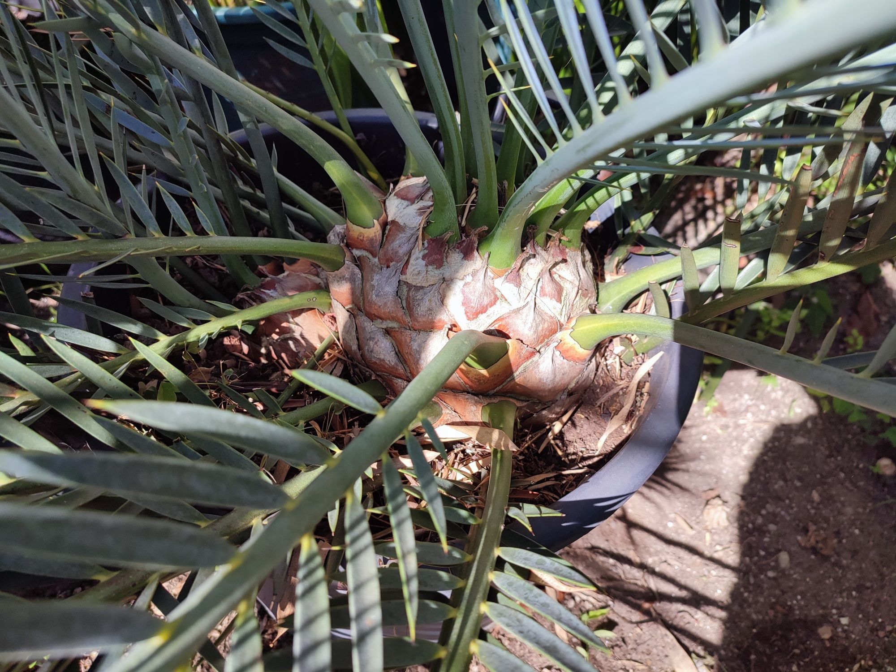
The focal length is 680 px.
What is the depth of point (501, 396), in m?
0.554
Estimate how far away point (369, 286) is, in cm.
53.4
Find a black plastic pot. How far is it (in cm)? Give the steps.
Location: (664, 373)
Edges: (265, 127), (659, 463)
Span in pixels = √((659 - 265)² + (463 - 127)²) = 518 px
Actual span ≈ 42.0 cm
Depth = focal length · actual span / span in pixels = 680 · 42.0 / 518 = 55.1 cm
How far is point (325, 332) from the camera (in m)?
0.603
